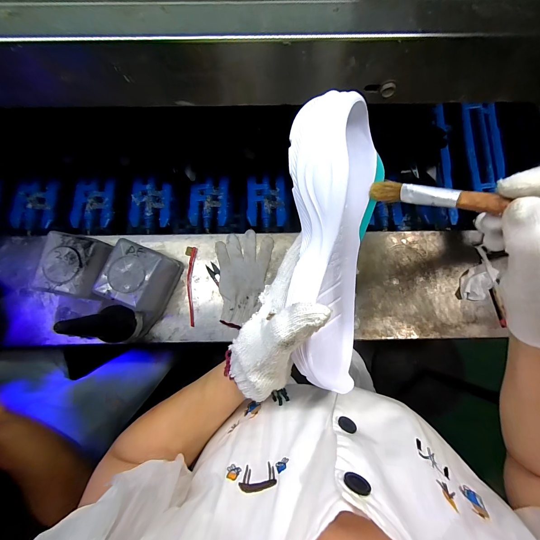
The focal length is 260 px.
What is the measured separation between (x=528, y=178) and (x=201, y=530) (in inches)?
11.22

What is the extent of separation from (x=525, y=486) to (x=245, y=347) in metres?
0.30

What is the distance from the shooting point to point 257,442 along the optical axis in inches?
8.81

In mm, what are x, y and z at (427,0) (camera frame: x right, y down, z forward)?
(143, -244, 239)

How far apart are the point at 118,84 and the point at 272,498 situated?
15.10 inches

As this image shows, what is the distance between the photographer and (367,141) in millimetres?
211

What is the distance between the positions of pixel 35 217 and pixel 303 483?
29.64 inches

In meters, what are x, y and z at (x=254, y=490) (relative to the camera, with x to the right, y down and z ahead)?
(-0.011, 0.157, 0.188)

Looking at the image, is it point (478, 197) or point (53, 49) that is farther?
point (53, 49)

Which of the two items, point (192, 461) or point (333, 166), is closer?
point (333, 166)

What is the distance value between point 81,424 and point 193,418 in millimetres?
571

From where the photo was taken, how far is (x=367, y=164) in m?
0.22

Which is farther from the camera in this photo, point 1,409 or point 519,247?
point 1,409

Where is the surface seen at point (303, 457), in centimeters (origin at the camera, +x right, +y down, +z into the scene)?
(2.5, 14.3, 20.2)

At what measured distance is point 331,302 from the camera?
0.24 metres

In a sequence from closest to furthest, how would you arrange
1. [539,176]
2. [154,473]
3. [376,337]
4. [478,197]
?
[539,176]
[478,197]
[154,473]
[376,337]

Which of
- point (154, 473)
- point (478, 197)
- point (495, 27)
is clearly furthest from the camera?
point (495, 27)

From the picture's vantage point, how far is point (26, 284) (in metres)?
0.56

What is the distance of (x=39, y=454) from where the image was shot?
43.4cm

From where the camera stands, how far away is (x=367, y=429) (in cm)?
24.6

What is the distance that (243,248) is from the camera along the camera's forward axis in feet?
1.91

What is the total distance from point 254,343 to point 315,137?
0.512 ft

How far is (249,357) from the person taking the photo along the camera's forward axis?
0.21 metres
